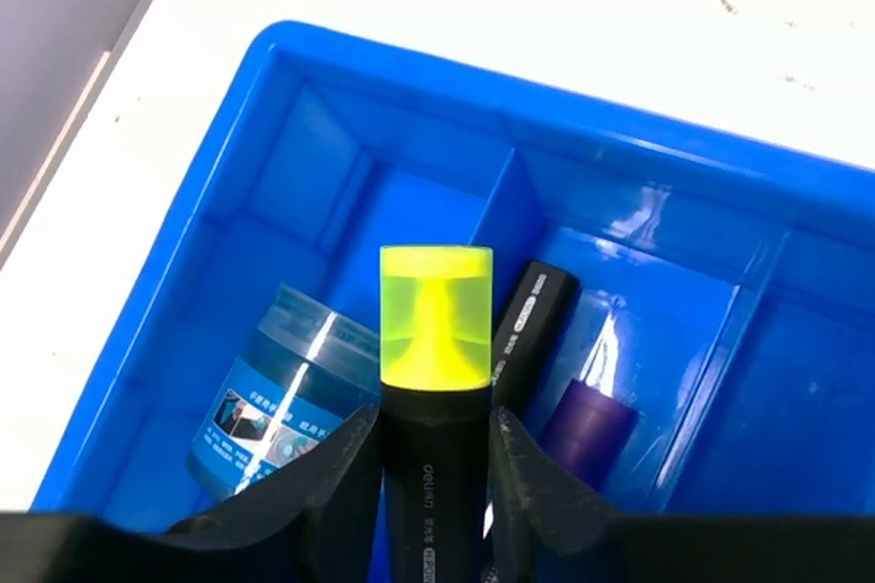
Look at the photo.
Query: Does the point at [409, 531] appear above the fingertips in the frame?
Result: no
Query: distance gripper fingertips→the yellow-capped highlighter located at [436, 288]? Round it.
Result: about 4cm
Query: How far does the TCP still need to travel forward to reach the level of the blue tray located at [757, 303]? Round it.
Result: about 6cm
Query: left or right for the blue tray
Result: right
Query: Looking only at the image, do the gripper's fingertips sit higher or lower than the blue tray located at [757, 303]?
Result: lower
